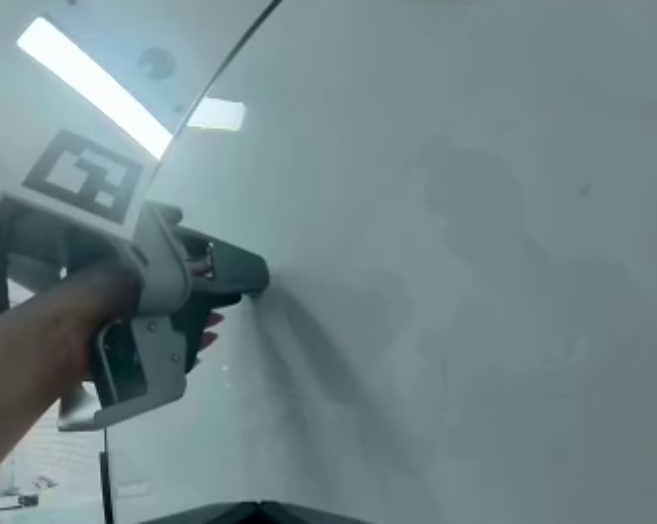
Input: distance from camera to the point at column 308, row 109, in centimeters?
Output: About 29.6 cm.
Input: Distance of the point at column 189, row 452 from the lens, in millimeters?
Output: About 280 mm.
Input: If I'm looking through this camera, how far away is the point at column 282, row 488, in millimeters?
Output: About 190 mm.
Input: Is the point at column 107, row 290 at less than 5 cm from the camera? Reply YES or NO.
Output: NO.
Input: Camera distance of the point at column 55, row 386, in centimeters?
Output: About 10.6 cm.
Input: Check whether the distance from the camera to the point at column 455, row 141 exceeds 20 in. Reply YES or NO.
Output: NO.
